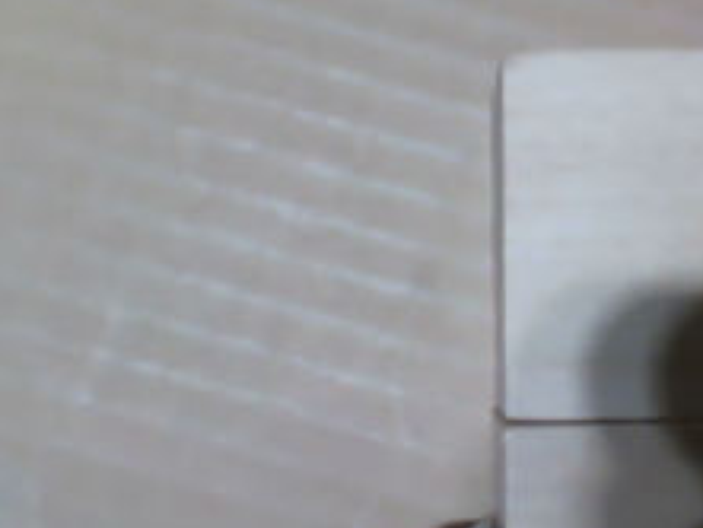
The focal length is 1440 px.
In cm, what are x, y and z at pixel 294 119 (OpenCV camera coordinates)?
(-1.0, -2.4, 24.0)

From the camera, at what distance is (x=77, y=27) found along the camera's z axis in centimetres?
24.3

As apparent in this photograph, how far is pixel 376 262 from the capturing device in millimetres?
238

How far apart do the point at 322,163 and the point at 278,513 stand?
58 millimetres

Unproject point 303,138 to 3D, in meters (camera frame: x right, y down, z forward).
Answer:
(-0.008, -0.021, 0.240)

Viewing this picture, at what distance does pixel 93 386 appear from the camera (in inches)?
9.44

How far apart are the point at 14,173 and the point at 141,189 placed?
2.1 centimetres

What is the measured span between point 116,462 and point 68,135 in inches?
2.15

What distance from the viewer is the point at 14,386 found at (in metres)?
0.240

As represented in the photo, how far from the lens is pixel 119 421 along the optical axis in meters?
0.239

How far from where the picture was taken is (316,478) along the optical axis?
23.7 cm

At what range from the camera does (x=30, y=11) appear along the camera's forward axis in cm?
24.3

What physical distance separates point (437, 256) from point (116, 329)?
0.054 metres

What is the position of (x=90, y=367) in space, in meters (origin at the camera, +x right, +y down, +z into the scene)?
(-0.043, 0.017, 0.240)

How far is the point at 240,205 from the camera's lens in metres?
0.240

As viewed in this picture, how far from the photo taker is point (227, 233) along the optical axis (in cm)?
24.0
